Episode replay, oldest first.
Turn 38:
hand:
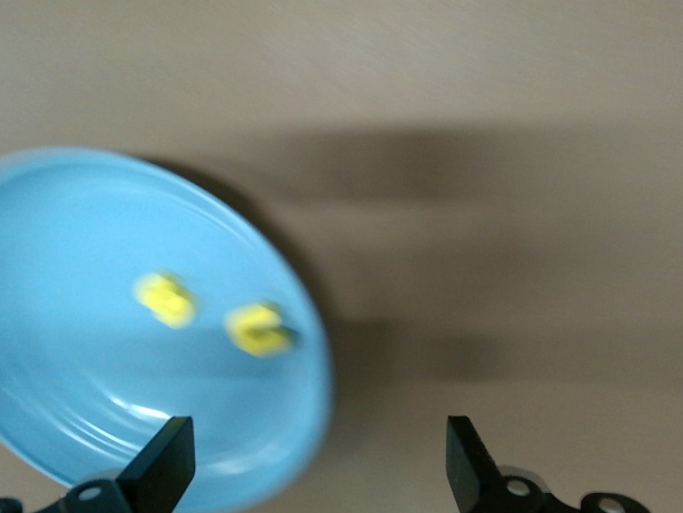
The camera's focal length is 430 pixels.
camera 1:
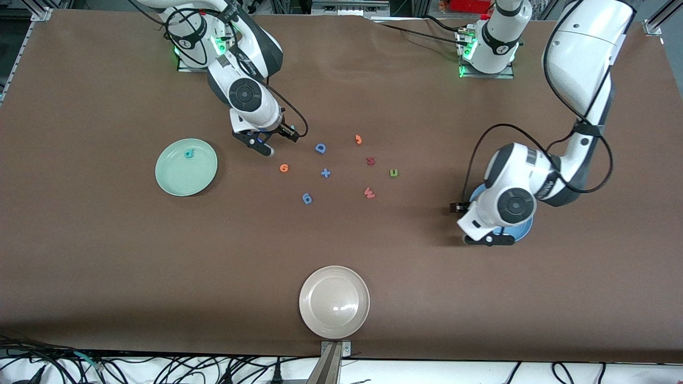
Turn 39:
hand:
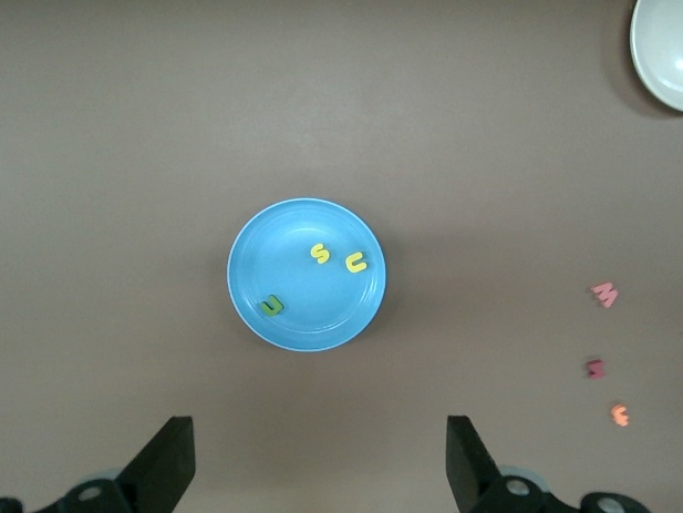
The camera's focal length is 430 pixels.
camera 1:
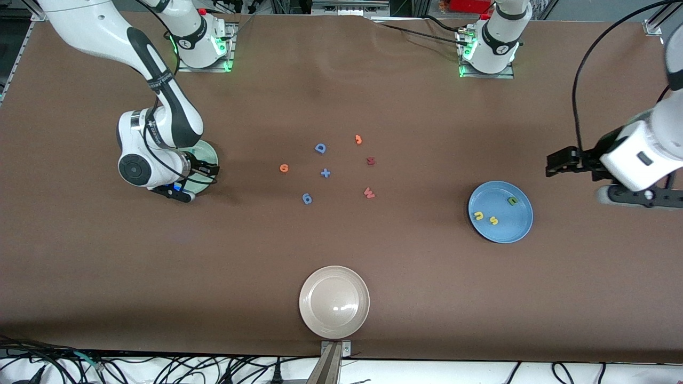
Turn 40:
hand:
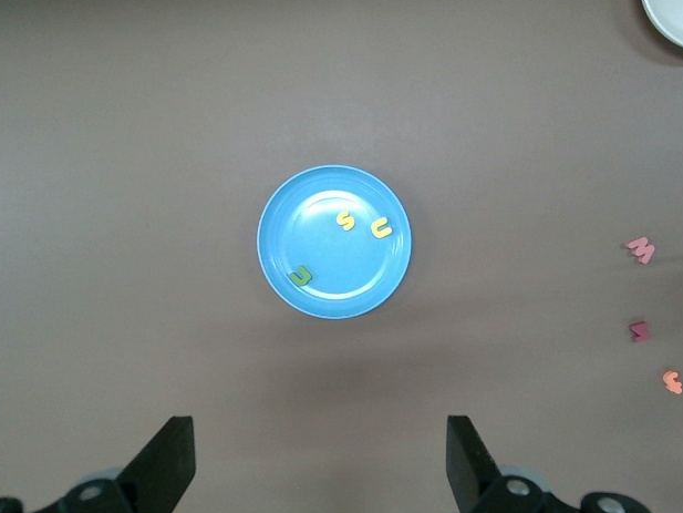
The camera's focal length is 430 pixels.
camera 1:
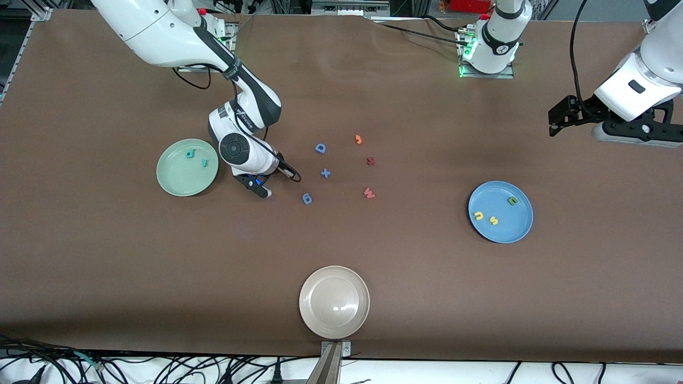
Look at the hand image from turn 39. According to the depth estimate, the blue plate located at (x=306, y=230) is 54.8 centimetres from the camera.
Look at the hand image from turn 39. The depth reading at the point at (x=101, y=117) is 52.6 centimetres.
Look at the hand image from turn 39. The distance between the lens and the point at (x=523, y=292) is 57.6 centimetres.
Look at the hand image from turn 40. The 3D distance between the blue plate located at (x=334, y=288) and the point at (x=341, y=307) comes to 2.7 centimetres.
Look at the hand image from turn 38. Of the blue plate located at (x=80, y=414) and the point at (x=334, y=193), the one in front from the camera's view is the point at (x=334, y=193).
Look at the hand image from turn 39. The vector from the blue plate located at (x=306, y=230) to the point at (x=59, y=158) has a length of 31.8 centimetres.
